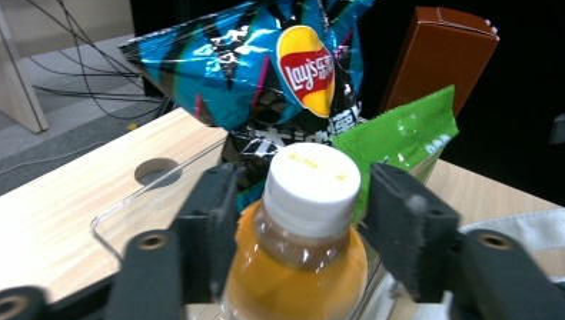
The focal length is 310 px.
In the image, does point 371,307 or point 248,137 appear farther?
point 371,307

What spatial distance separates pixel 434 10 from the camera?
0.737ft

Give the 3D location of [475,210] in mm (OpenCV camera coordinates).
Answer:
(222, 59, 358)

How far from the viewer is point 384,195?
89mm

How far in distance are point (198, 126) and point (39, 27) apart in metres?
1.244

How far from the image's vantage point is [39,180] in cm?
30.9

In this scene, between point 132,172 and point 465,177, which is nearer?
point 132,172

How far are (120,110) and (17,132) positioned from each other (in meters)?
0.442

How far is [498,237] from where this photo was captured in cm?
6.8

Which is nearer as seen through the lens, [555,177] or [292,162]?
[292,162]

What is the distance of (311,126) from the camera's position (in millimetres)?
181

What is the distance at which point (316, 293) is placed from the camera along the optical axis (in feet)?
0.285

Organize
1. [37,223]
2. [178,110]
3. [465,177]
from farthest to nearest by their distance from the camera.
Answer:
1. [178,110]
2. [465,177]
3. [37,223]

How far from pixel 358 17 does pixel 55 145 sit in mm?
1536

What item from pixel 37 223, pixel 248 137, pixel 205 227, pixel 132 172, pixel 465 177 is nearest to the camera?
pixel 205 227

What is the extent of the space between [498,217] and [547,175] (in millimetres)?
818

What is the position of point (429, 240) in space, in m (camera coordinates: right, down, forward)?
(0.035, 0.019, 0.073)

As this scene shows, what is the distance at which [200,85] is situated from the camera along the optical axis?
0.520ft

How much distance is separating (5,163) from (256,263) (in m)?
1.568

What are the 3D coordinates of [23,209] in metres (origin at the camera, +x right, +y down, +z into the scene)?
(-0.238, 0.045, 0.279)

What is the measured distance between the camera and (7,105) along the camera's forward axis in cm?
138.1

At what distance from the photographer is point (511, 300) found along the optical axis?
0.052 meters

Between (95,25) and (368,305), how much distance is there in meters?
1.610
